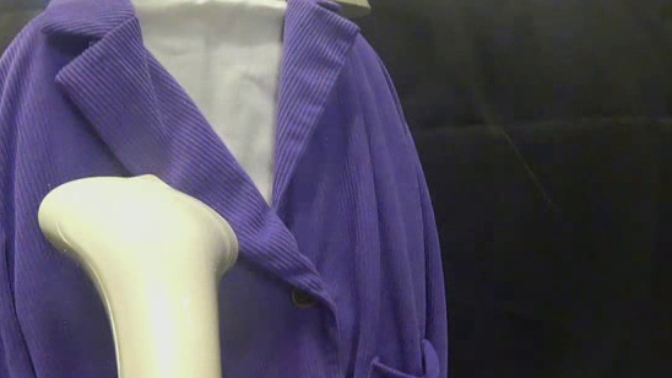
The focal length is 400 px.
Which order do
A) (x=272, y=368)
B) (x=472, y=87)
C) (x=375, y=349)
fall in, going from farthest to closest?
(x=472, y=87) > (x=375, y=349) > (x=272, y=368)

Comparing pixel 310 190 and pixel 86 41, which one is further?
pixel 310 190

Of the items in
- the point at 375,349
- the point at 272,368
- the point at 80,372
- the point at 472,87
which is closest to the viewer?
the point at 80,372

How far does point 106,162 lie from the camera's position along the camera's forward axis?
205mm

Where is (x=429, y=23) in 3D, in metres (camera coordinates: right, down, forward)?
(0.229, -0.381, 0.763)

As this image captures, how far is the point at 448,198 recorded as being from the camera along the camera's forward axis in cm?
78.5

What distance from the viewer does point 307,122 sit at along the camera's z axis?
10.82 inches

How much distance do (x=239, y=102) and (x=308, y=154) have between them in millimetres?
63

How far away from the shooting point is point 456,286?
766mm

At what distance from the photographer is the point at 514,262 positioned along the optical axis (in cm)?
67.4

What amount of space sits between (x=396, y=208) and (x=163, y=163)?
0.193m

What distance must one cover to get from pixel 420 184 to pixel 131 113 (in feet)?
0.863

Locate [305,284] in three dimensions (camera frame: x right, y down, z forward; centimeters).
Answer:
(-1.7, 6.6, 24.3)

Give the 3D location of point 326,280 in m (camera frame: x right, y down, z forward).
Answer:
(-0.004, 0.072, 0.279)

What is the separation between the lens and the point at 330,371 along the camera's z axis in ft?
0.863

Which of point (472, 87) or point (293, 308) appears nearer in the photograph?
point (293, 308)

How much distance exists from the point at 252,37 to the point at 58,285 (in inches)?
9.67

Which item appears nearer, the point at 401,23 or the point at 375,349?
the point at 375,349

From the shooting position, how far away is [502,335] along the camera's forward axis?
2.237 feet

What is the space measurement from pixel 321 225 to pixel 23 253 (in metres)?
0.197

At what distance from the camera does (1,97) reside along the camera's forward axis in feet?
0.586

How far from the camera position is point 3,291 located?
16.3cm
